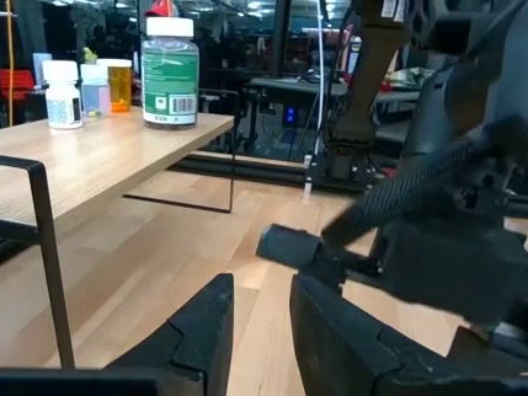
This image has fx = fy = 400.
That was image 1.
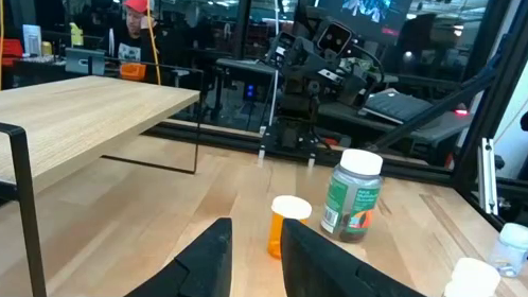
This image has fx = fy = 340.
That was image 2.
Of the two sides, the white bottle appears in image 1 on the left.
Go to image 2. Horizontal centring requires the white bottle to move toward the left.
